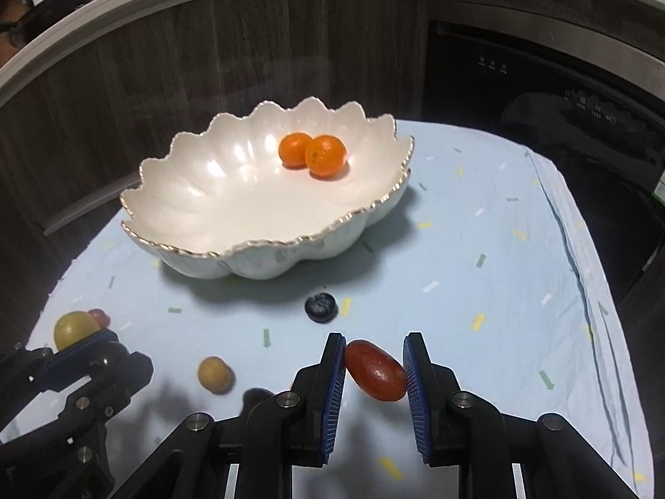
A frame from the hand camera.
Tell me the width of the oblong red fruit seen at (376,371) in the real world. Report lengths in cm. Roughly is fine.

2 cm.

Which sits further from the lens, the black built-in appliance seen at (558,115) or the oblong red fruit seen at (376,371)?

The black built-in appliance.

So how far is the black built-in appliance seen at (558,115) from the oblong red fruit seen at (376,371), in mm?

473 mm.

